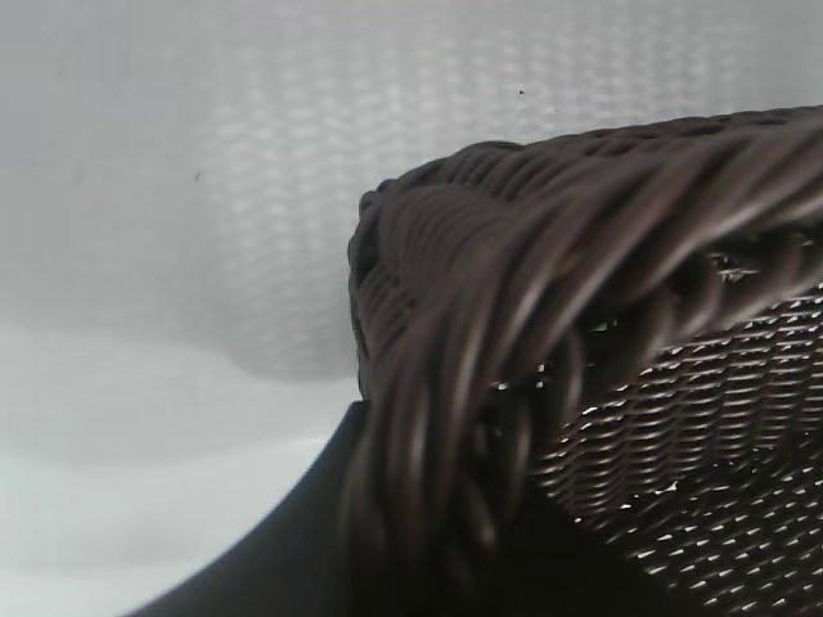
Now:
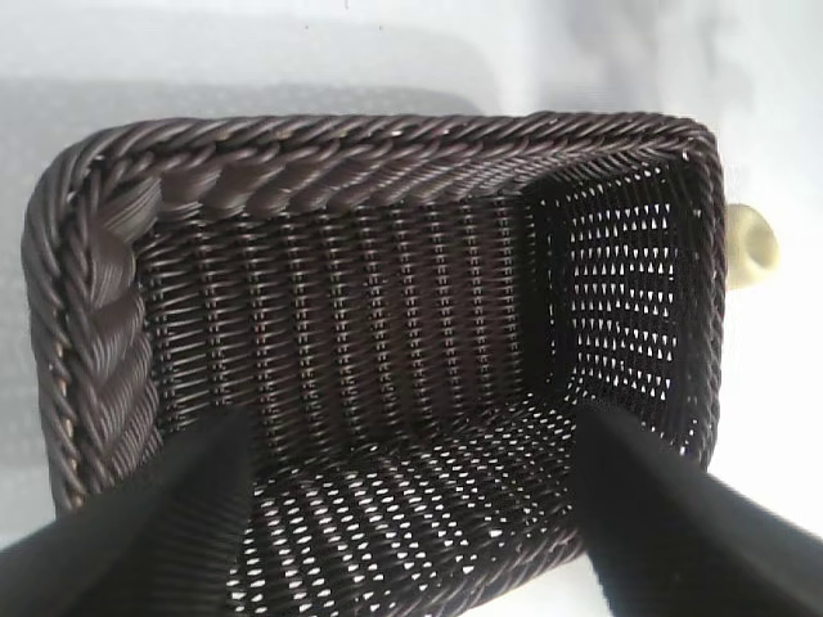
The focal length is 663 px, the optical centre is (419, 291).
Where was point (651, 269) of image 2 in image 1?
out of view
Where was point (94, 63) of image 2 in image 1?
out of view
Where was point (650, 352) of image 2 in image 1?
out of view
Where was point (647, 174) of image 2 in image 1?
out of view
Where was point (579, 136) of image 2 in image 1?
out of view
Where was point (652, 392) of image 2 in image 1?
out of view
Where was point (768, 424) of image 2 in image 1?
out of view
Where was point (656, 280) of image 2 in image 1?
out of view
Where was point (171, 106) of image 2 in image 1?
out of view
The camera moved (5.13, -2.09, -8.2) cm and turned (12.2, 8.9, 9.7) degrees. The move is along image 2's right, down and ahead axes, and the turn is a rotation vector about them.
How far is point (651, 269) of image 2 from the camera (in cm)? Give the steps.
Same point in image 1: out of view, so can't triangulate
Depth ≈ 31.6 cm
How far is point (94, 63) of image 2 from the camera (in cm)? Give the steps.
Same point in image 1: out of view, so can't triangulate
Depth ≈ 25.9 cm
